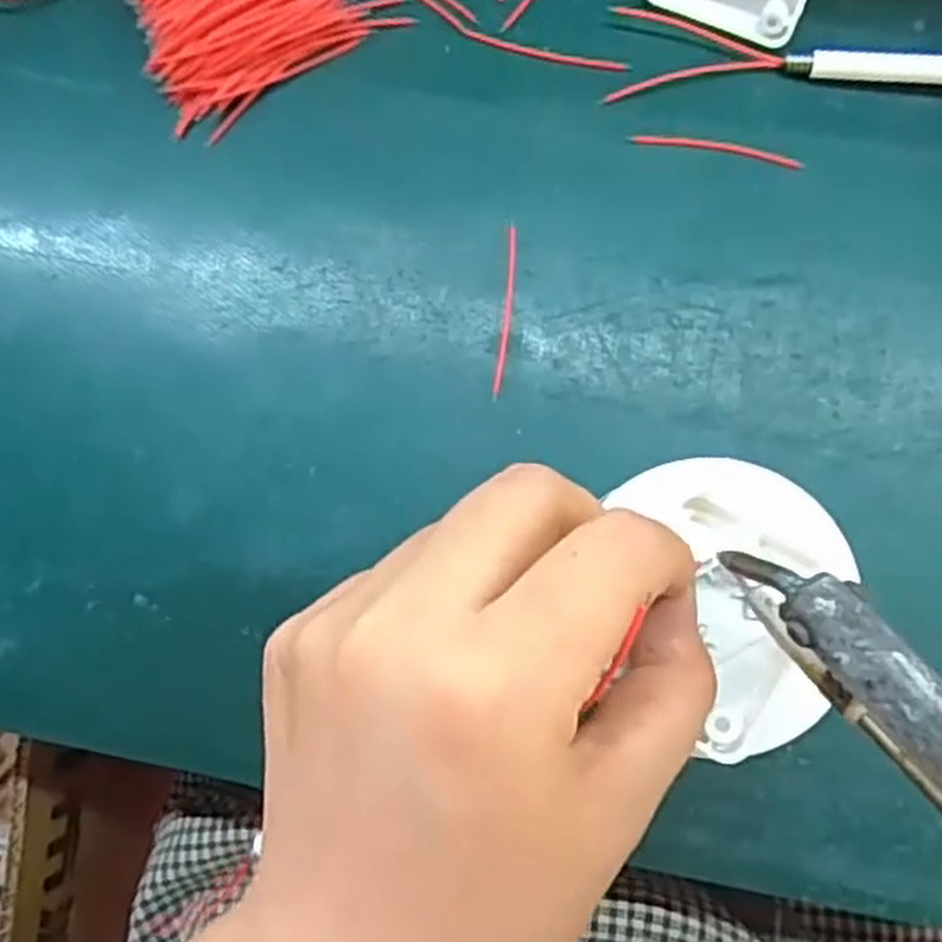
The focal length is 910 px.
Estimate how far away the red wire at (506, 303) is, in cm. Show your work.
Edge pixels: (515, 226), (498, 397)
True size ≈ 5.3 cm
Size in pixels = √((515 - 498)² + (397 - 226)²) = 172 px
Depth = focal length × true size / size in pixels = 910 × 5.3 / 172 = 28.0 cm
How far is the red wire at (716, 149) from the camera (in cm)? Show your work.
Edge pixels: (631, 136), (802, 163)
True size ≈ 5.4 cm
Size in pixels = √((802 - 631)² + (163 - 136)²) = 173 px
Depth = focal length × true size / size in pixels = 910 × 5.4 / 173 = 28.4 cm
